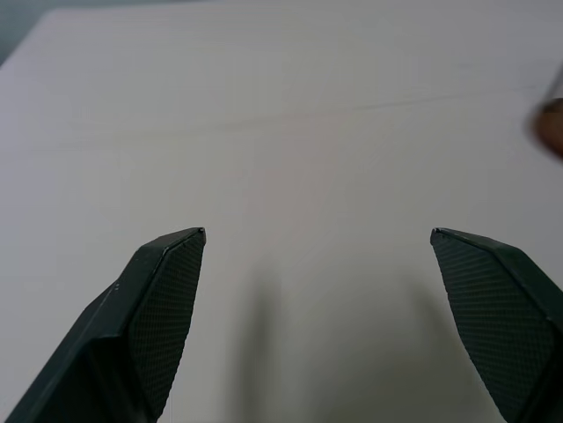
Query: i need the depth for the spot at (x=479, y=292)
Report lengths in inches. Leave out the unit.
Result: 3
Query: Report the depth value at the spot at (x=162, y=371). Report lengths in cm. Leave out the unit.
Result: 7
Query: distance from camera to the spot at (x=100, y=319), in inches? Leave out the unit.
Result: 2
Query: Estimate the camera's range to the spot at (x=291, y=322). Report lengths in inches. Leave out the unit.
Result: 6
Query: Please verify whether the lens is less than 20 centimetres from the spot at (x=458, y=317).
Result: Yes.
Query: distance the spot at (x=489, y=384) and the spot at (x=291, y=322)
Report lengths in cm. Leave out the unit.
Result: 9
